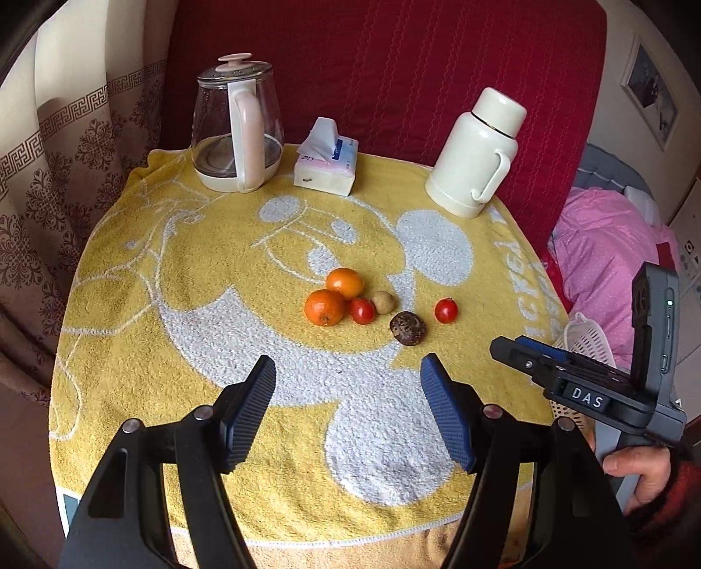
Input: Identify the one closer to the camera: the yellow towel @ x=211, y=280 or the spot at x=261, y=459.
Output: the spot at x=261, y=459
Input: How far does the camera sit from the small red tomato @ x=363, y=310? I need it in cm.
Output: 28.2 cm
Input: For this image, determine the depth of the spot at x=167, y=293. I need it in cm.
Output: 25.6 cm
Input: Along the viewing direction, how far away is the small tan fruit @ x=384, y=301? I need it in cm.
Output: 29.4 cm
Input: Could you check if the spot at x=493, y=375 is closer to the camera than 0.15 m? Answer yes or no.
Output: no
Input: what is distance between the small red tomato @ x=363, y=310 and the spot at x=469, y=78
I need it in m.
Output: 0.945 m
